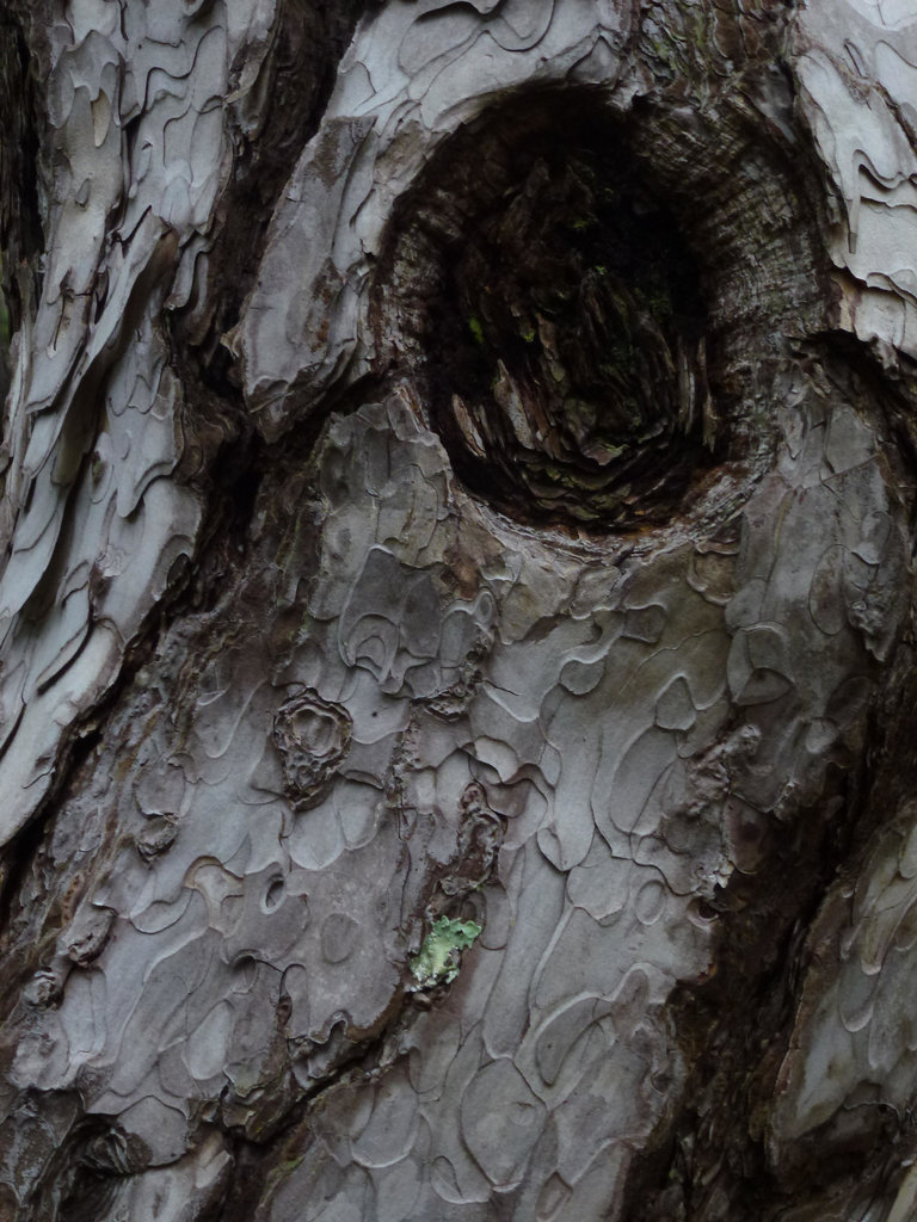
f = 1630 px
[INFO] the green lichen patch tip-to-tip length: 0.03 metres
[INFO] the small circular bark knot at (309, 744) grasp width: 0.03 metres
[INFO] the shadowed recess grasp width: 0.11 metres
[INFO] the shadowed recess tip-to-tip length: 0.16 metres
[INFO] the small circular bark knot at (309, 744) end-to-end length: 0.04 metres
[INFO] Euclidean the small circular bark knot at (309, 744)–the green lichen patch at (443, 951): 0.09 metres
